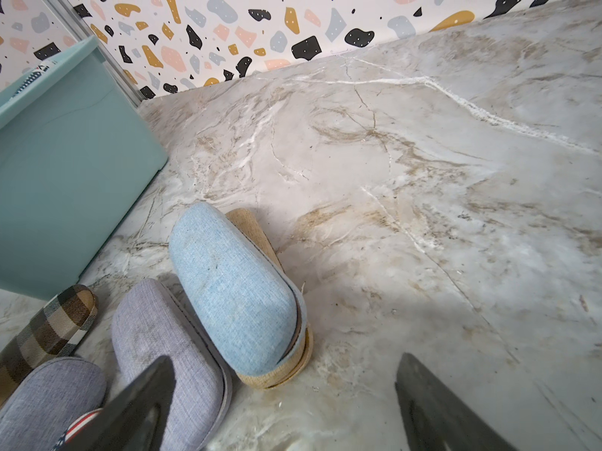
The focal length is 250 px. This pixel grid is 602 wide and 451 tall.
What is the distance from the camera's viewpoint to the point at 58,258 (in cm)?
30.2

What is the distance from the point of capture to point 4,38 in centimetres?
47.1

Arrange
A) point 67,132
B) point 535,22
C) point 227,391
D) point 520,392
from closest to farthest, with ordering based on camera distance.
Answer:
point 520,392 → point 227,391 → point 67,132 → point 535,22

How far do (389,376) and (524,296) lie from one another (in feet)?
0.323

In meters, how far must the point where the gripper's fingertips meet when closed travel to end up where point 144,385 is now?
0.047

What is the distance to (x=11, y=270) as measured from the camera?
0.267 metres

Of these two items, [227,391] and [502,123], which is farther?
[502,123]

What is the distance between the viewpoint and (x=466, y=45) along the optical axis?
1.083ft

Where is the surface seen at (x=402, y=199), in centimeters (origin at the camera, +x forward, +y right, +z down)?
(24.0, 9.2, -2.3)

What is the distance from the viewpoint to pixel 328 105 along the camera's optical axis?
36.1cm

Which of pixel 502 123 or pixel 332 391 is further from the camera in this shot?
pixel 502 123

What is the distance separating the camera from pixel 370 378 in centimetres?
17.2

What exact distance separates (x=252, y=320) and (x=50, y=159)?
1.053ft

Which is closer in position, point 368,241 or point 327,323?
point 327,323

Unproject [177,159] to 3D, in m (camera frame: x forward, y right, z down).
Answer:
(0.423, -0.215, -0.107)

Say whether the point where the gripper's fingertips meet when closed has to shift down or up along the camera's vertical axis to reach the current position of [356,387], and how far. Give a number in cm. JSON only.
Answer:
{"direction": "down", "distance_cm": 5.0}

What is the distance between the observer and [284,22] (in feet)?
1.503

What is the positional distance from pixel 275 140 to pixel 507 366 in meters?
0.317

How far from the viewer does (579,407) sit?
13.9 centimetres

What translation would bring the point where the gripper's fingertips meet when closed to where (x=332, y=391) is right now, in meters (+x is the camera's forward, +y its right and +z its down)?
(0.079, 0.027, 0.055)

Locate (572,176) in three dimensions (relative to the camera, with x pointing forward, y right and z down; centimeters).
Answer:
(20.3, 20.3, -3.5)

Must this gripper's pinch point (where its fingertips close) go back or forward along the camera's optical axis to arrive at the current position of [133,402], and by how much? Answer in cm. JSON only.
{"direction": "back", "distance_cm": 2.7}

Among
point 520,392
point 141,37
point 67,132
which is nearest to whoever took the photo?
point 520,392

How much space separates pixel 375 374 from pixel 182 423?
5.15 inches

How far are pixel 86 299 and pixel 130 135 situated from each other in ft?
0.734

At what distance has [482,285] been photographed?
18.2 centimetres

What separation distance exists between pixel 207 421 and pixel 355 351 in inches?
4.27
